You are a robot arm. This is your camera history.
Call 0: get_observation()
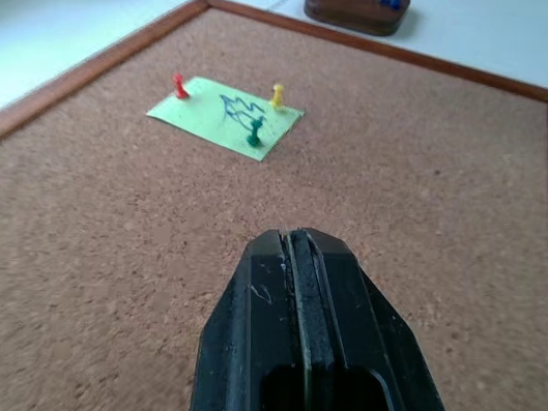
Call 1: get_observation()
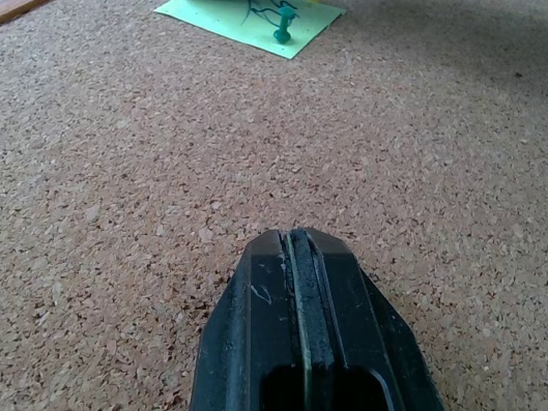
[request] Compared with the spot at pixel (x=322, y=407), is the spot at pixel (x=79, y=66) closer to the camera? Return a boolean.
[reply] False
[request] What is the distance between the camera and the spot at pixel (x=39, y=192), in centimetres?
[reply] About 11.6 centimeters
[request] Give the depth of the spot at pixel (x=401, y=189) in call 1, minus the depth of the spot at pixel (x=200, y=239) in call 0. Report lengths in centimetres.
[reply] -4.4 centimeters
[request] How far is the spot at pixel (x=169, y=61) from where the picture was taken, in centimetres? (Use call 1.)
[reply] About 16.4 centimeters
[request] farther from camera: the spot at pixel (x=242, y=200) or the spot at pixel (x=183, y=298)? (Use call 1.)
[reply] The spot at pixel (x=242, y=200)
